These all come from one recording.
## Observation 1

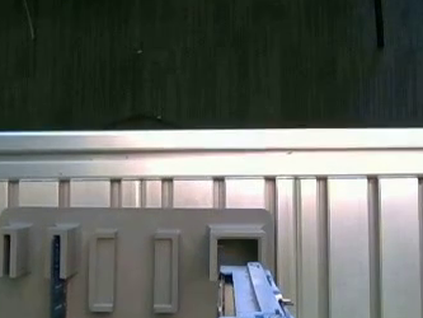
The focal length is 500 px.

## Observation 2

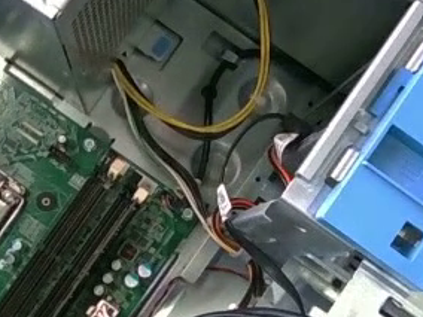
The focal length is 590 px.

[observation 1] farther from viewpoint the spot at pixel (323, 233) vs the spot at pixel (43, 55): The spot at pixel (43, 55)
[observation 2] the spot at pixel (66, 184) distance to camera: 0.349 m
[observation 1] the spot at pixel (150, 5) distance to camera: 1.205 m
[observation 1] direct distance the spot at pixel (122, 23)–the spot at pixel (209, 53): 0.219 m
